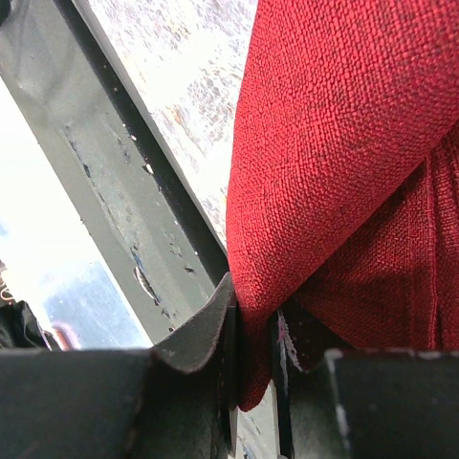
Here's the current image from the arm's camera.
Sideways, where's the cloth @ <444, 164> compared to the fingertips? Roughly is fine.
0.05 meters right
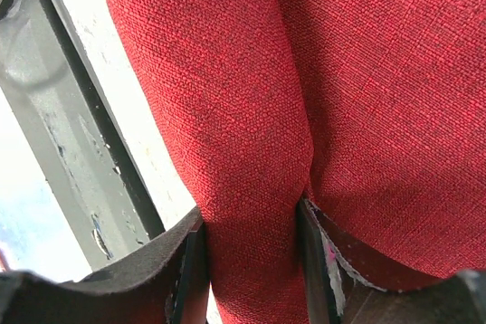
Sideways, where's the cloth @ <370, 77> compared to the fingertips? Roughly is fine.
0.04 meters right
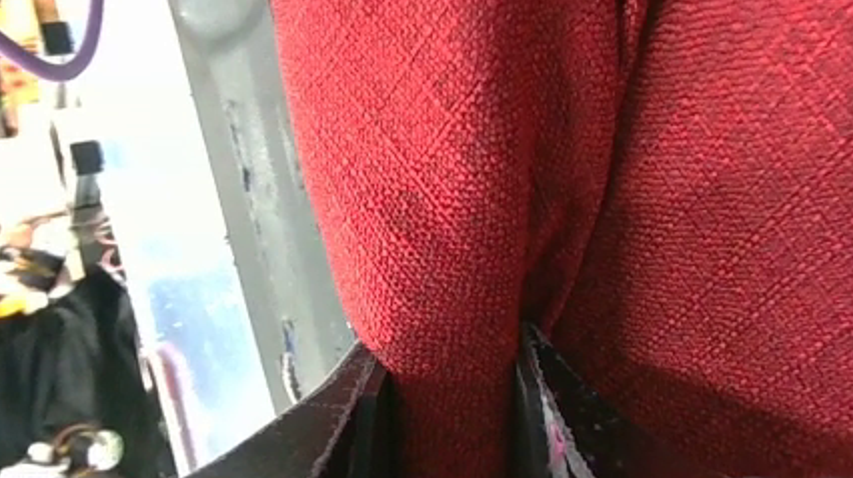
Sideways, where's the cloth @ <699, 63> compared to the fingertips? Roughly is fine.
0.03 meters right
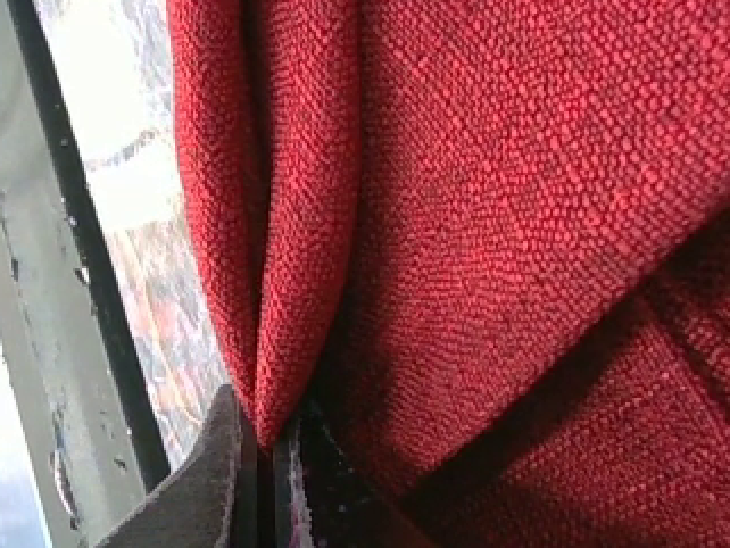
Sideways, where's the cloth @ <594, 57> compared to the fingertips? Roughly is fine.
0.03 meters right
